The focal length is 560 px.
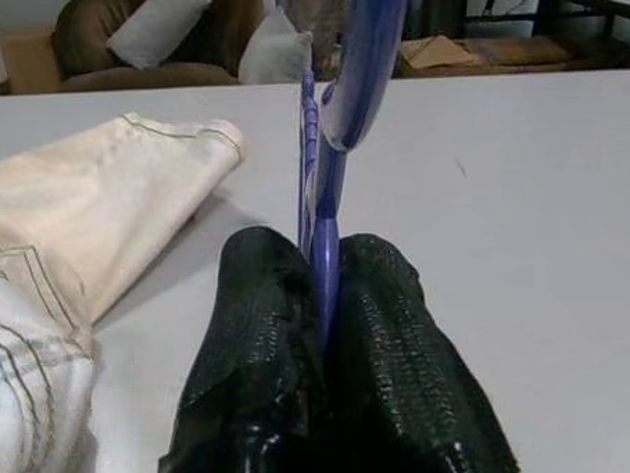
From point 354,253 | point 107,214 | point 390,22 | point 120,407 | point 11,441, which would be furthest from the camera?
point 107,214

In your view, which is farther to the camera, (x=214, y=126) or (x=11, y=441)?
(x=214, y=126)

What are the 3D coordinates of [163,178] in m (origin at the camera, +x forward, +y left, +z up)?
(0.353, 0.098, 0.037)

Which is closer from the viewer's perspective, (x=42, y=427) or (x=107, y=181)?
(x=42, y=427)

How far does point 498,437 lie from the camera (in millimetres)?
64

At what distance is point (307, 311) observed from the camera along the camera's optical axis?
74mm

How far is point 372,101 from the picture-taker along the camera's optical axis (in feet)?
0.213

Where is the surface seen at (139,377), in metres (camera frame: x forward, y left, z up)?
(0.244, 0.077, -0.062)

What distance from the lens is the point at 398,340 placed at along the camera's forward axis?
69 millimetres

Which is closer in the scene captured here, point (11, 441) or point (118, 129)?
point (11, 441)

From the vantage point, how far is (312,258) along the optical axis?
0.085 metres

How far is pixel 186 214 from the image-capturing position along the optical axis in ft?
1.110

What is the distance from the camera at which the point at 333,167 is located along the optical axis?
81 millimetres

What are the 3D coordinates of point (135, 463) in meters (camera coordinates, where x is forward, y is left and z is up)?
(0.214, 0.069, -0.087)

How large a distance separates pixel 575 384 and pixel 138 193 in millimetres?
255

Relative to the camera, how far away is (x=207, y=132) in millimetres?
387

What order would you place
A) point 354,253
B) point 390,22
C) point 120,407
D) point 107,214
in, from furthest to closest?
point 107,214 → point 120,407 → point 354,253 → point 390,22

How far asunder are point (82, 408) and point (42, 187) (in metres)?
0.216

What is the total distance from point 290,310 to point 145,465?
0.174 m

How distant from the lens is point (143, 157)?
0.363m

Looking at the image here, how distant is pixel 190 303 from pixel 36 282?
8.1cm

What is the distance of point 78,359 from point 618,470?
199 mm

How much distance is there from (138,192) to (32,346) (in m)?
0.197
